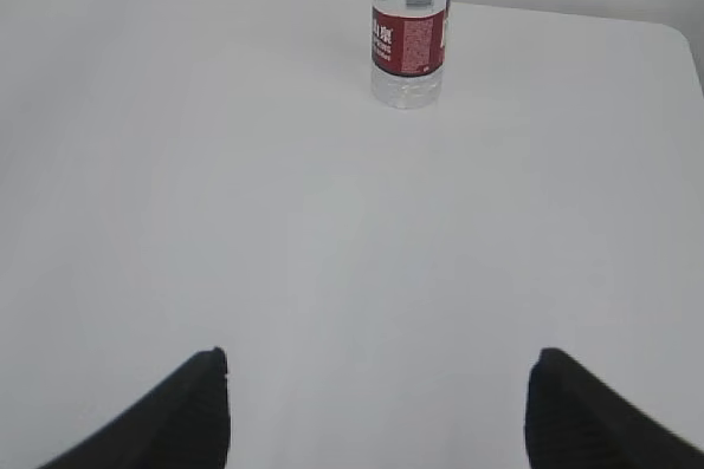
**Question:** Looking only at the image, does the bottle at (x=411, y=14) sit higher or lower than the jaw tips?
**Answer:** Higher

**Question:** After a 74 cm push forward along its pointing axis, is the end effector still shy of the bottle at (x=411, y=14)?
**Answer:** Nope

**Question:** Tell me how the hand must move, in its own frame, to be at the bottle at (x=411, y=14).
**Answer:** 3.5 cm to the right; 5.2 cm up; 37.6 cm forward

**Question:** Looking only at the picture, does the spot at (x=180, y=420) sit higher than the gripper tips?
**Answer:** Nope

